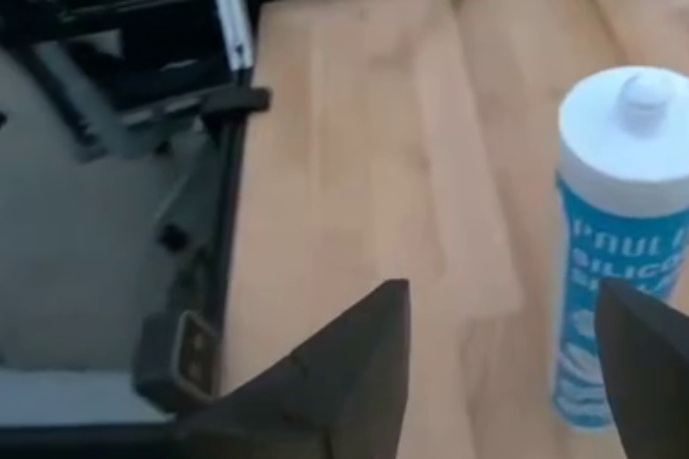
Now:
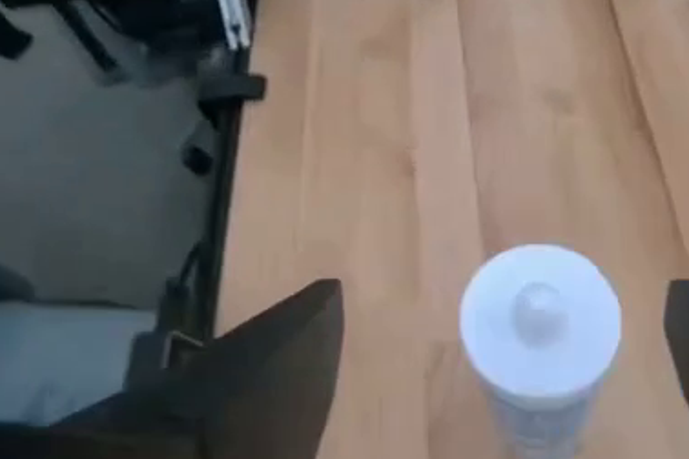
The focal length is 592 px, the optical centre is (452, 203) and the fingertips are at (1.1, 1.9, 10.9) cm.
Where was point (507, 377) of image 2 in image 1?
[615, 164]
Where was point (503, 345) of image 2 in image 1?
[608, 137]
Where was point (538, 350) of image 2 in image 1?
[646, 140]
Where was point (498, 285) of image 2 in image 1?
[597, 90]
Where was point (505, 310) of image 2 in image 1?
[608, 106]
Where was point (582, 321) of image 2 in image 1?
[687, 114]
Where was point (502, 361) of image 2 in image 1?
[608, 152]
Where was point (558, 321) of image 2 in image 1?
[662, 115]
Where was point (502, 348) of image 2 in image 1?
[606, 141]
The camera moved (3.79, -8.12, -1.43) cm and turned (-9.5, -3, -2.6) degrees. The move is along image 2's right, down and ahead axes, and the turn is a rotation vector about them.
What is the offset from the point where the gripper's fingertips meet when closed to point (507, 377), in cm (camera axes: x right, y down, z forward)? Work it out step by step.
In image 1: (615, 164)
Lens distortion: small
Without the rotation = (615, 164) rotated by (9.5, 3, 2.6) degrees = (657, 70)
Disparity in y = 70 - 377 = -307 px
Pixels from centre = 70 - 203 = -133 px
Depth = (focal length * move down - pixels from centre * move ahead) / disparity = (592 * (-8.12) - (-133) * (-1.43)) / (-307) = (-4807.04 - 190.19) / (-307) = -4997.23 / (-307) = 16.3 cm
Right of the camera = (x - centre x) * depth / focal length = (507 - 452) * 16.3 / 592 = 1.5 cm
Down from the camera = (y - centre y) * depth / focal length = (377 - 203) * 16.3 / 592 = 4.8 cm
Offset = (right, down, depth) - fingertips = (1.5, 4.8, 16.3) - (1.1, 1.9, 10.9) = (0.4, 2.9, 5.4) cm
Would closing now pinch that exact spot? no
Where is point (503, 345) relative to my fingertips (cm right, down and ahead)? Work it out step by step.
In image 1: (608, 137)
Lens distortion: small
Without the rotation = (608, 137) rotated by (9.5, 3, 2.6) degrees = (653, 41)
Disparity in y = 41 - 345 = -304 px
Pixels from centre = 41 - 203 = -162 px
Depth = (focal length * move down - pixels from centre * move ahead) / disparity = (592 * (-8.12) - (-162) * (-1.43)) / (-304) = (-4807.04 - 231.66) / (-304) = -5038.7 / (-304) = 16.6 cm
Right of the camera = (x - centre x) * depth / focal length = (503 - 452) * 16.6 / 592 = 1.4 cm
Down from the camera = (y - centre y) * depth / focal length = (345 - 203) * 16.6 / 592 = 4.0 cm
Offset = (right, down, depth) - fingertips = (1.4, 4.0, 16.6) - (1.1, 1.9, 10.9) = (0.3, 2.1, 5.7) cm
Would closing now pinch that exact spot? no
